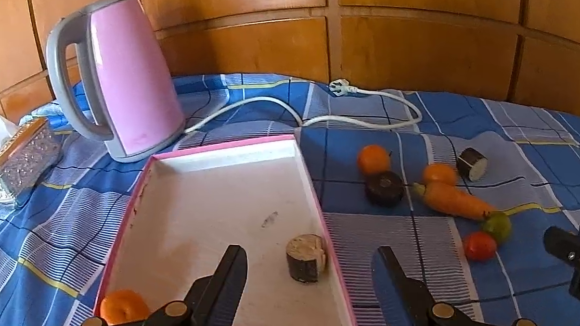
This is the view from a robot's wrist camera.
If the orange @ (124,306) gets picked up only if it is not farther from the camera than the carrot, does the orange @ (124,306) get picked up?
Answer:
Yes.
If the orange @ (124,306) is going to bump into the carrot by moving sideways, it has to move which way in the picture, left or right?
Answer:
Right.
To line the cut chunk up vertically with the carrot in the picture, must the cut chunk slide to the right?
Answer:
Yes.
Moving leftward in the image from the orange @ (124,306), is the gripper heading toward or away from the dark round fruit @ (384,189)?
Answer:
Away from.
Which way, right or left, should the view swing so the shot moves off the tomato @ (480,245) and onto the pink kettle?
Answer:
Left.
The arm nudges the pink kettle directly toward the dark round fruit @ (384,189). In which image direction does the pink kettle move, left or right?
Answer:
Right.
